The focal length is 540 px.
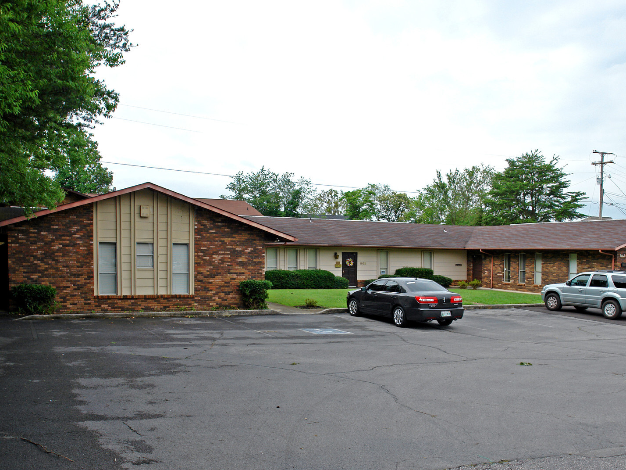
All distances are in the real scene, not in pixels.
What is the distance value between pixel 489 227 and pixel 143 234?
27354 mm

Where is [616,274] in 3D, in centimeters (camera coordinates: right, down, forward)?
(1143, 149, 1964)

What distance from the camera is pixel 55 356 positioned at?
1048 cm

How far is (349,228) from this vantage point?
35574 millimetres

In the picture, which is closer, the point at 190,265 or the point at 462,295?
the point at 190,265

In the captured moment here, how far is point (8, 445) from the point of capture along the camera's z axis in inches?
219

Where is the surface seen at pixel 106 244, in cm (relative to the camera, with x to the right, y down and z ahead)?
(-671, 30, 1828)

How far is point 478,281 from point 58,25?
94.3 ft

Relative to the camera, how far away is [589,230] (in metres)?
30.3

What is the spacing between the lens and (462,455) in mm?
5402

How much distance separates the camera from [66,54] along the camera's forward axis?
12148 mm

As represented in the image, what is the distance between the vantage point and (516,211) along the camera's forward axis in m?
57.9

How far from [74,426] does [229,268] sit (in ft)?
43.6

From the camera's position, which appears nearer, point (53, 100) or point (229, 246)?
point (53, 100)

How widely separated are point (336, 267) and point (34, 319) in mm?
18886

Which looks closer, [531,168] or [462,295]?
[462,295]

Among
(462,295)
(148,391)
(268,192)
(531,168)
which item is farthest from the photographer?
(268,192)

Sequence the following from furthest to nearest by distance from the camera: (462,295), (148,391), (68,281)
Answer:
(462,295), (68,281), (148,391)

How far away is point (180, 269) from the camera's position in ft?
62.4

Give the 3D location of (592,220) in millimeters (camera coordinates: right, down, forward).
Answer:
(18018, -933, 33772)

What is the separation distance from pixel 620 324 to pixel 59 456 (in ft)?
59.3

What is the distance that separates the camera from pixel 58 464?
5.10m

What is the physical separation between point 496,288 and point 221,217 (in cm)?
2080
